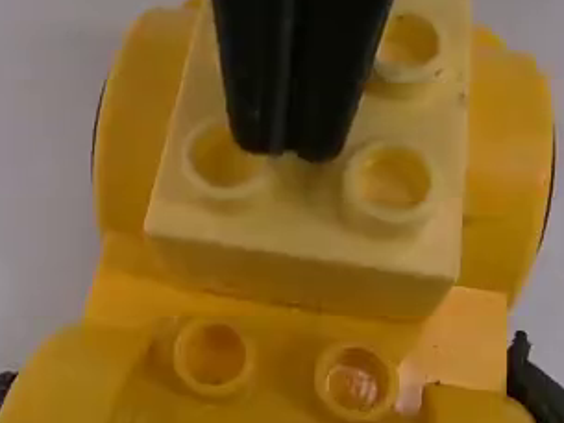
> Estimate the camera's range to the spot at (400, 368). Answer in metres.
0.09m
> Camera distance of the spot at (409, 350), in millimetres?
88mm
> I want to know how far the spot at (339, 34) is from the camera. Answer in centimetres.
6cm
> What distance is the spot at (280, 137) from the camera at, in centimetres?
7cm
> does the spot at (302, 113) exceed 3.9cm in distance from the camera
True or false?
True
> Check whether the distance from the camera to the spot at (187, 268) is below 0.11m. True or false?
True
